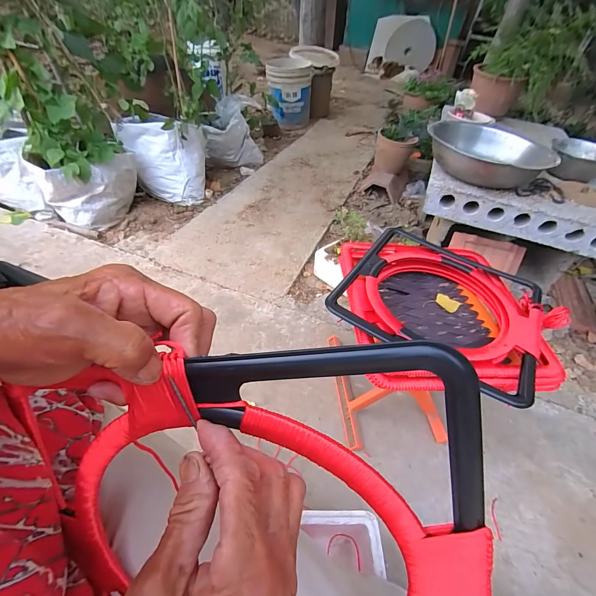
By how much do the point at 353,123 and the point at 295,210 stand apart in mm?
1382

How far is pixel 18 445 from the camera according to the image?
0.704 feet

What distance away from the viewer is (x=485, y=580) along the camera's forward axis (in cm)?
17.7

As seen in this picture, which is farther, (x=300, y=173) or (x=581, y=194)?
(x=300, y=173)

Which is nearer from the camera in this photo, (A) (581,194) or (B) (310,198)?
(A) (581,194)

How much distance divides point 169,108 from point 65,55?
549 mm

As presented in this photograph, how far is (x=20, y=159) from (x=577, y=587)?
6.651ft

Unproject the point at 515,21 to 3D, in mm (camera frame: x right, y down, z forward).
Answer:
(851, -1072, 1229)

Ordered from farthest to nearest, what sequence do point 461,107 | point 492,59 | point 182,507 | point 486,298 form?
point 492,59 → point 461,107 → point 486,298 → point 182,507

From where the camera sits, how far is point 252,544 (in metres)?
0.131

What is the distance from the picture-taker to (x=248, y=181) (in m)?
1.653

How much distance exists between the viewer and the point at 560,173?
883 mm

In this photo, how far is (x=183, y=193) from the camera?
1450 mm

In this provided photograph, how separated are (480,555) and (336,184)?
1.715 metres

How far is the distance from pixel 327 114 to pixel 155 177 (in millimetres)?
1652

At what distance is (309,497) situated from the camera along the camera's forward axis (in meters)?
0.643

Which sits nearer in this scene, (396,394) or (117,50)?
(396,394)

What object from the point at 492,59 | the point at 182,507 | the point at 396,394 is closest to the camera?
the point at 182,507

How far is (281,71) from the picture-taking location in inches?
82.97

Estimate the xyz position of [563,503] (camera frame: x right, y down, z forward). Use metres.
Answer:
(0.600, 0.464, 0.658)

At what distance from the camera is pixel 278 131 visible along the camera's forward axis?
217.6cm

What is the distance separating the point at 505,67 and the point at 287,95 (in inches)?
55.60

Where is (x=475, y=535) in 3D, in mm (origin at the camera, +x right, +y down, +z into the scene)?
(100, 134, 165)
